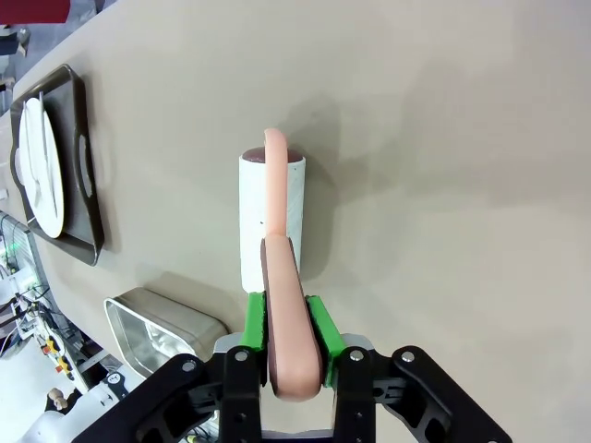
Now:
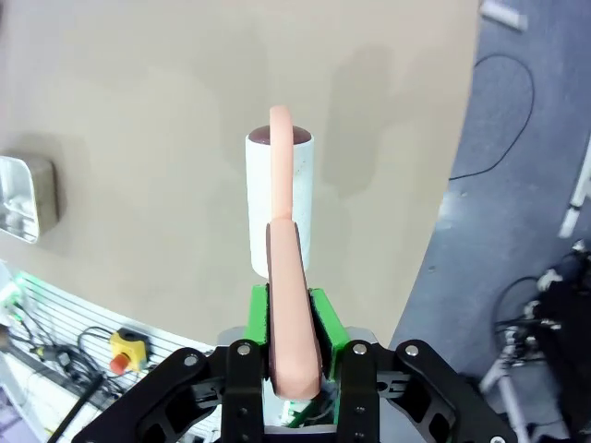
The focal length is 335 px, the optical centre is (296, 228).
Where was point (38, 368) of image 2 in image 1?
out of view
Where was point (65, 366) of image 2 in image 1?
out of view
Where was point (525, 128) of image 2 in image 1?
out of view
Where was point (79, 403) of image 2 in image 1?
out of view
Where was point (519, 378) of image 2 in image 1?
out of view
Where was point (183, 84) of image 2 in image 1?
[461, 257]
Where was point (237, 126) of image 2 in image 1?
[541, 322]
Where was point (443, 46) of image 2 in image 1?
out of view
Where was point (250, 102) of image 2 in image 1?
[566, 291]
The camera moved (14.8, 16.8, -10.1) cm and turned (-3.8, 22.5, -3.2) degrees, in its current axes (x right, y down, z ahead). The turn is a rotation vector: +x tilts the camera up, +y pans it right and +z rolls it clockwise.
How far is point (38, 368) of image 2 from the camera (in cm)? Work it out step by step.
Same point in image 1: out of view, so can't triangulate
Depth ≈ 84.3 cm
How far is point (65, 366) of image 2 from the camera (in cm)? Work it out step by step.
Same point in image 1: out of view, so can't triangulate
Depth ≈ 78.0 cm
